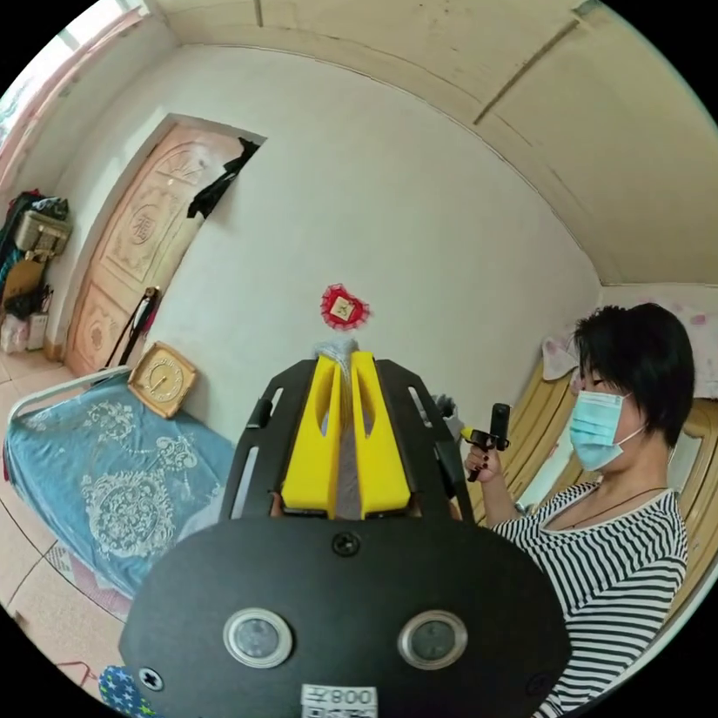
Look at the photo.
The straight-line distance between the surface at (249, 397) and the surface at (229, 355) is 15.6 inches.
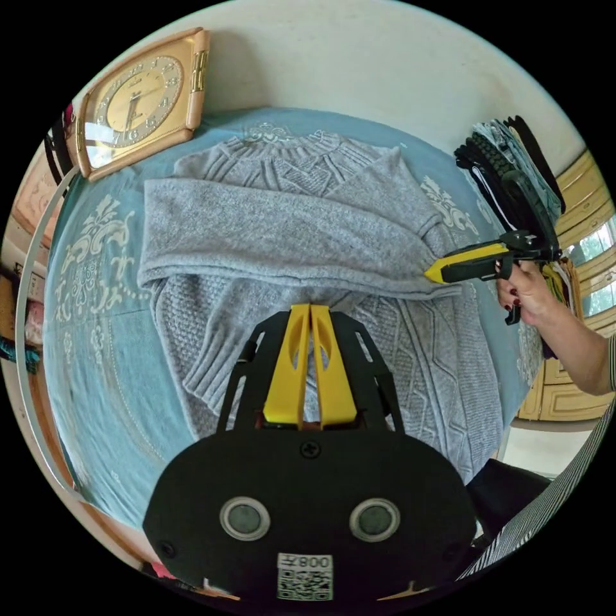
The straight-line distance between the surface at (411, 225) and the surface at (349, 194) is 5.6 inches.
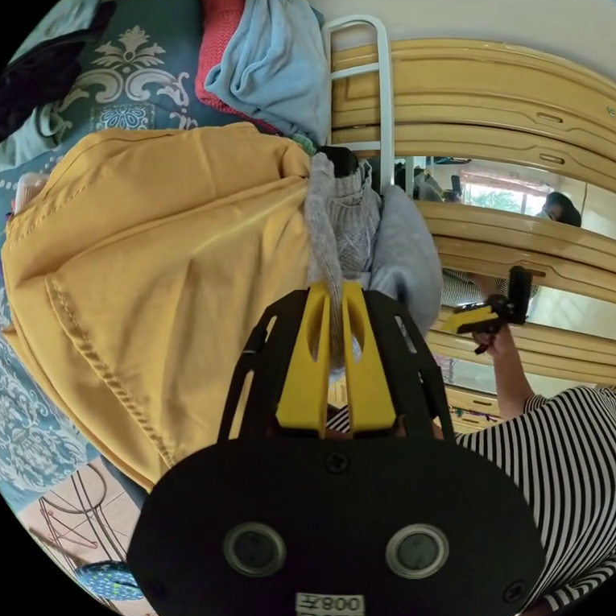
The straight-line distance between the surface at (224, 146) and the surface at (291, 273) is 8.3 inches.
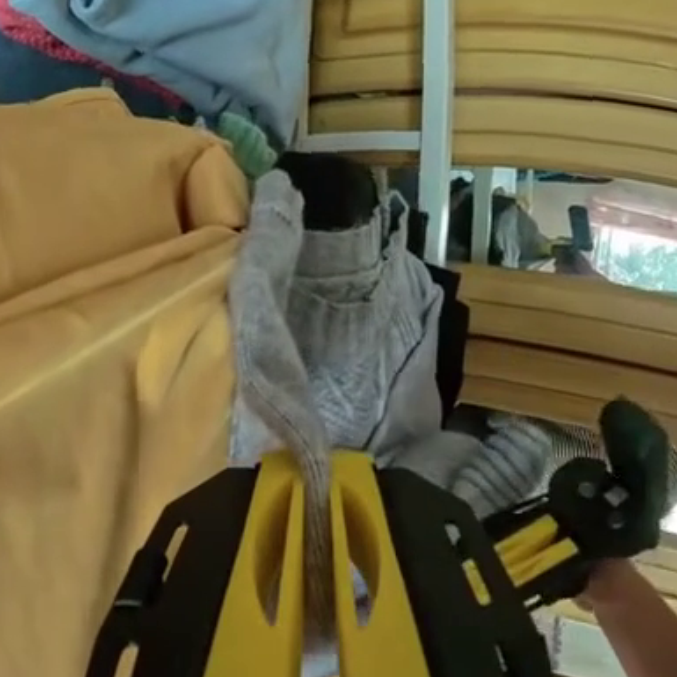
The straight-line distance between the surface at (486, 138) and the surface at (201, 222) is 32.8 inches.
